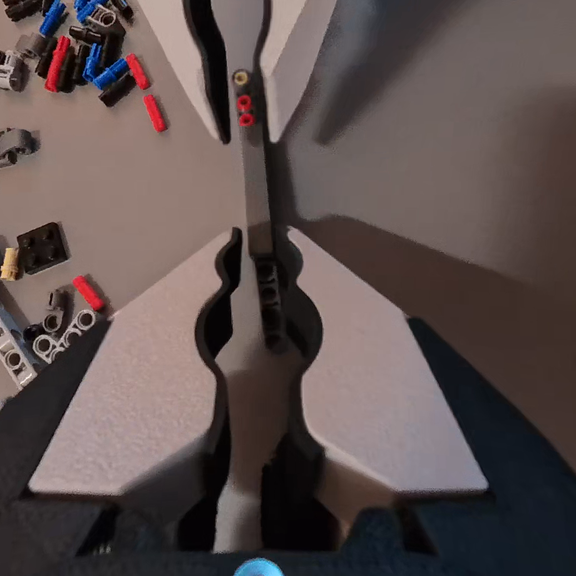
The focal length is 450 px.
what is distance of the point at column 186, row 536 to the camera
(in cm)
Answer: approx. 14.7 cm
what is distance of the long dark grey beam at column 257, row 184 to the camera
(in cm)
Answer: approx. 15.9 cm
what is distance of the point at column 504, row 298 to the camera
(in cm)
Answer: approx. 15.3 cm
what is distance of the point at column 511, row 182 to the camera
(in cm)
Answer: approx. 15.9 cm
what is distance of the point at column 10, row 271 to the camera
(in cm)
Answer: approx. 16.4 cm
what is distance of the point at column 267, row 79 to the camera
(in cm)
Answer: approx. 11.8 cm
